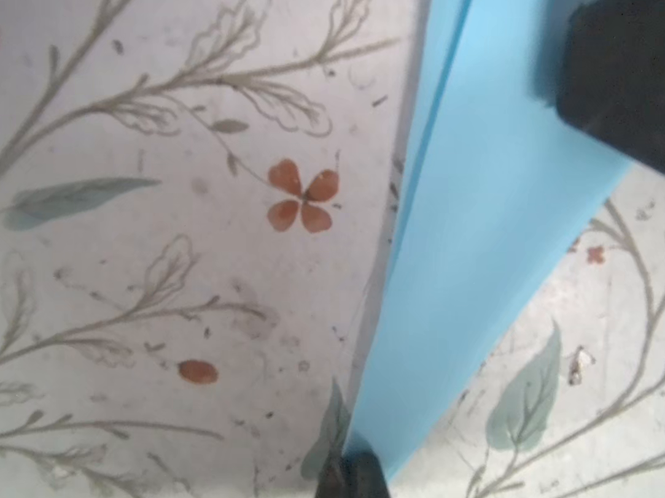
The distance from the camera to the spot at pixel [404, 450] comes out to 3.8 in.
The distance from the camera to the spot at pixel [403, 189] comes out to 3.1 in.
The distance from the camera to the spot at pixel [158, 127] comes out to 3.0 in.
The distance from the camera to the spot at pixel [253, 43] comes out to 2.8 in.
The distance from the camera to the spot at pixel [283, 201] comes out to 3.1 in.
